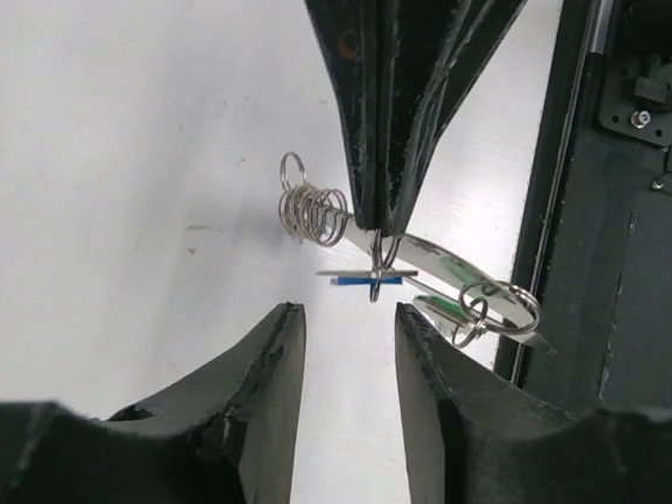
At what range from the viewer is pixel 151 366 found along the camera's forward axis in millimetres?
355

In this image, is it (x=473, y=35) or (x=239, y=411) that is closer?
(x=239, y=411)

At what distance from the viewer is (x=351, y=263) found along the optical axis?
374mm

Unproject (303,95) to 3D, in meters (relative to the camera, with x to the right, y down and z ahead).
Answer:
(-0.023, -0.113, 0.376)

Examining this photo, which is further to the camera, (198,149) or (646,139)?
(646,139)

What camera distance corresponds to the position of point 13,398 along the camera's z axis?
1.129ft

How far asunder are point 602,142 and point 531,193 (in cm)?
7.3

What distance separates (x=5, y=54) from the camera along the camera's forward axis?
1.158 feet

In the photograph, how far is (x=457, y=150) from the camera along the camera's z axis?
1.273ft

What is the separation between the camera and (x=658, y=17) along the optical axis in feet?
1.23

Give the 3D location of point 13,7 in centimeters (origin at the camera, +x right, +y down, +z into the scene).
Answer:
(-21.9, -16.6, 35.5)

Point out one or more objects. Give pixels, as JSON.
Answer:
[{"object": "green key", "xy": [443, 306]}, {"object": "blue key", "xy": [368, 281]}]

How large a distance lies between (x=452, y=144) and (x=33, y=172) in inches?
11.60

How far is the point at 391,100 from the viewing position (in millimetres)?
107

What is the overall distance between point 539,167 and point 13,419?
42.2cm

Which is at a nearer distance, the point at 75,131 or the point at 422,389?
the point at 422,389

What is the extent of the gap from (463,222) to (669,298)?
184 millimetres

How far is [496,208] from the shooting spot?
0.39 m
